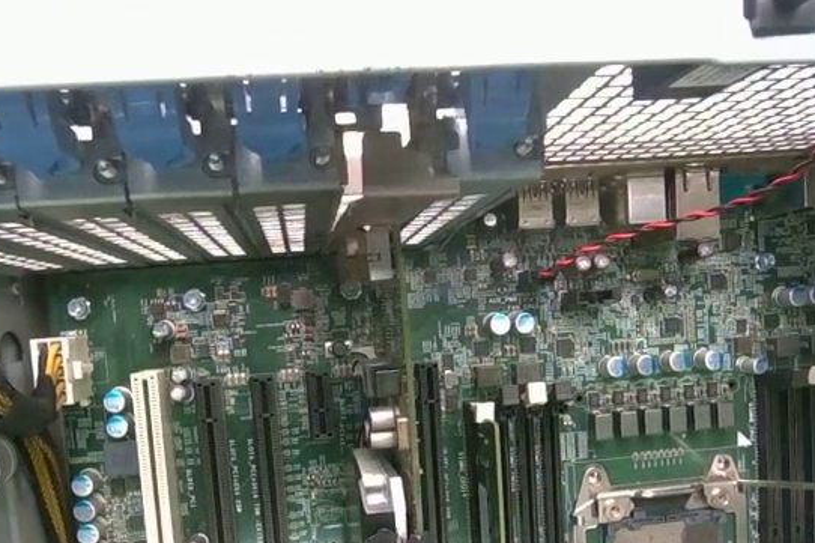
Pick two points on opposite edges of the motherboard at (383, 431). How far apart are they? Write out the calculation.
Real span ≈ 27.7 cm
Opposite edges: (65, 428), (756, 436)
Span in the image = √((756 - 65)² + (436 - 428)²) = 691 px
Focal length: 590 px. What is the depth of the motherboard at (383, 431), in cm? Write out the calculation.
Distance = focal length × real span / span in the image = 590 × 27.7 / 691 = 23.7 cm
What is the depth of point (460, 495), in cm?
23.4
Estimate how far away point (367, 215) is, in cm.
14.4
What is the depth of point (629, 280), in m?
0.236
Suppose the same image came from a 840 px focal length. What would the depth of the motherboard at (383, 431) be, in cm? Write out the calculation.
Distance = focal length × real span / span in the image = 840 × 27.7 / 691 = 33.7 cm
